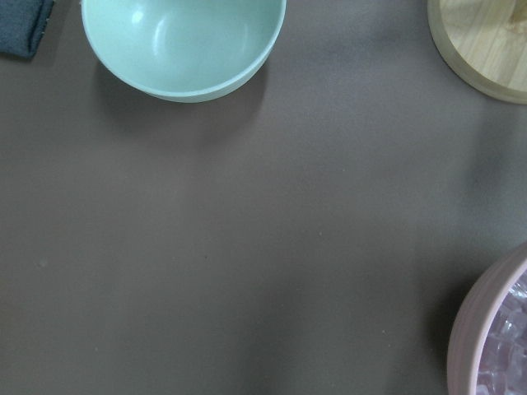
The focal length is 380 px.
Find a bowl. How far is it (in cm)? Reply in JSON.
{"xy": [189, 51], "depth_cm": 30.0}
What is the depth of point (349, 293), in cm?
28.0
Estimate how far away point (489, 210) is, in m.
0.282
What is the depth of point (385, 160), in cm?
28.9
